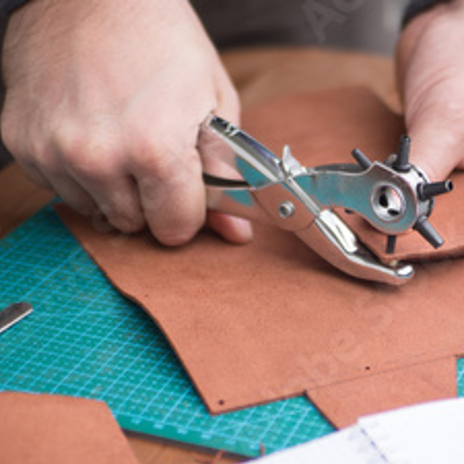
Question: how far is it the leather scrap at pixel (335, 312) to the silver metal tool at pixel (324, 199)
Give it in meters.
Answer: Around 0.05 m, point to point.

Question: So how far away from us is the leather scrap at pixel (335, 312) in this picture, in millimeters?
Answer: I'd say 626 mm.

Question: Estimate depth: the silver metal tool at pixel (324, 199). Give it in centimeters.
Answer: The camera is 63 cm from the silver metal tool at pixel (324, 199).

